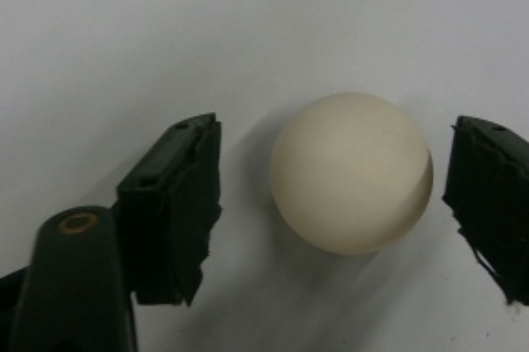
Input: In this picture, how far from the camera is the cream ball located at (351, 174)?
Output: 3 in
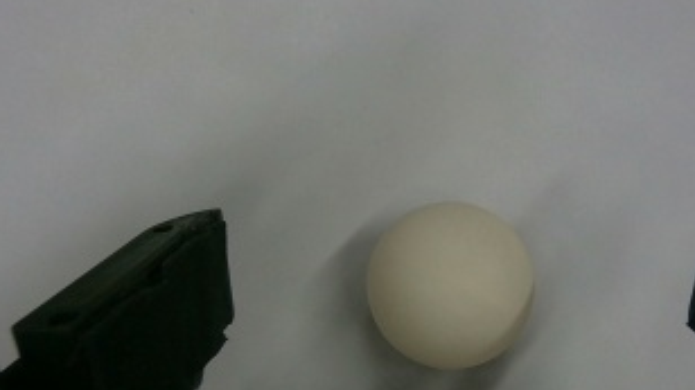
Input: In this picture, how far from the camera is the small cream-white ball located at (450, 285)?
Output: 4 in
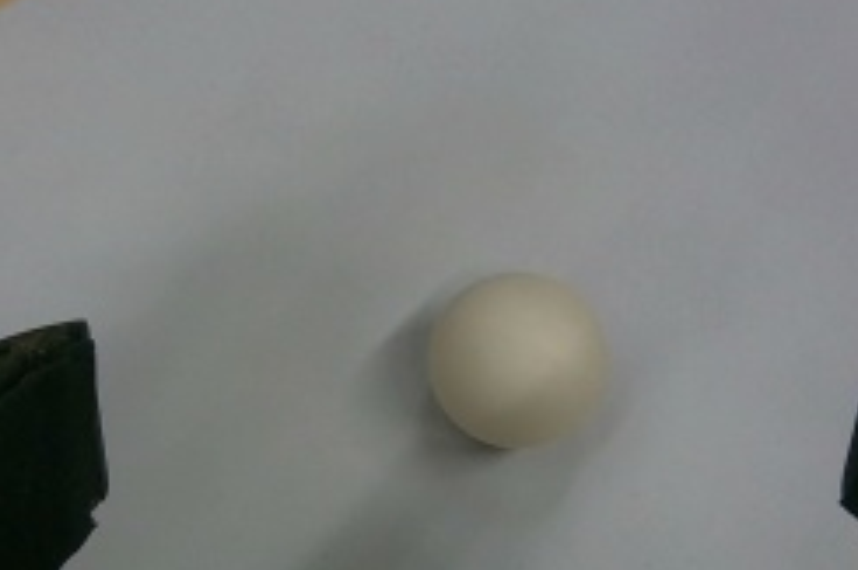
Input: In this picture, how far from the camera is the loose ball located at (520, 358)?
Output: 6 in
